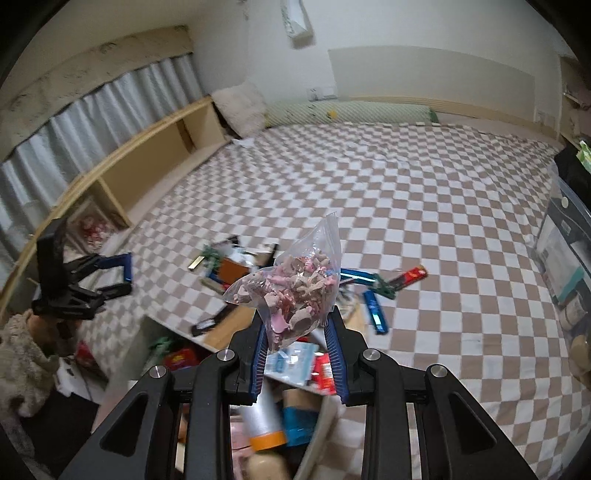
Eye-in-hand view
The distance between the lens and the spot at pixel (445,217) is 0.44m.
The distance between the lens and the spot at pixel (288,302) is 0.10m.
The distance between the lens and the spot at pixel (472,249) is 0.37m.
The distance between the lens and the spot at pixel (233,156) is 0.96m.
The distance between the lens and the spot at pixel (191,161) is 1.04m.
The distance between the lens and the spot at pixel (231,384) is 0.07m.
